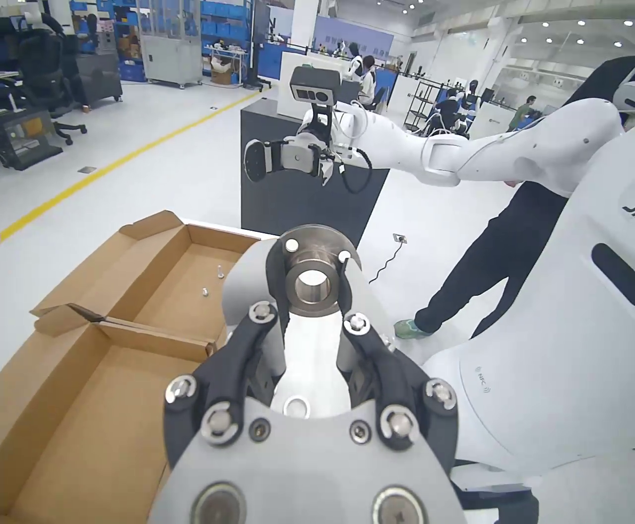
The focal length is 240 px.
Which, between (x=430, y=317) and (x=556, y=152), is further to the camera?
(x=430, y=317)

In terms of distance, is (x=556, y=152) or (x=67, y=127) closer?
(x=556, y=152)

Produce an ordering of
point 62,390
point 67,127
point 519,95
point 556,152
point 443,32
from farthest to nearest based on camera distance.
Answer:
point 443,32, point 519,95, point 67,127, point 62,390, point 556,152

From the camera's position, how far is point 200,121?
3534 mm

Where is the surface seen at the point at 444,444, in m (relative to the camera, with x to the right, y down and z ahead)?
(0.036, 0.048, 0.061)

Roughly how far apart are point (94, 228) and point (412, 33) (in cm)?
810.8

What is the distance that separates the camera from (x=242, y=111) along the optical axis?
1049 millimetres

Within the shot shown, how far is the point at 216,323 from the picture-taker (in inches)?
20.71

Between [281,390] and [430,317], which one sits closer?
[281,390]

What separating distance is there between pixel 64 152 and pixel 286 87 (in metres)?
2.664

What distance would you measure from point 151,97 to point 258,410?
18.458ft

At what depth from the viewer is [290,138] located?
1.280ft

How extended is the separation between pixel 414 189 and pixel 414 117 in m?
3.270

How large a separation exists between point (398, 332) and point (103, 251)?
1.400m

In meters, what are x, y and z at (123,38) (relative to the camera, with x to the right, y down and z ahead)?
(-3.600, -4.387, 4.111)

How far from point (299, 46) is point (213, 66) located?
2.054 metres

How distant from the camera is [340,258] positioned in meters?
0.129

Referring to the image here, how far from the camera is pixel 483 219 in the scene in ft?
9.606

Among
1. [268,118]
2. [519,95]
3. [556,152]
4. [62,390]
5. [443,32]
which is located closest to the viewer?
[556,152]

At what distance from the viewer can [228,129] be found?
3.520 meters

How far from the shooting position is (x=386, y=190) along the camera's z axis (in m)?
2.984

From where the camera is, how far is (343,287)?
0.118m

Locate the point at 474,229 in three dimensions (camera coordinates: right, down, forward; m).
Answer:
(1.897, -0.418, 2.676)
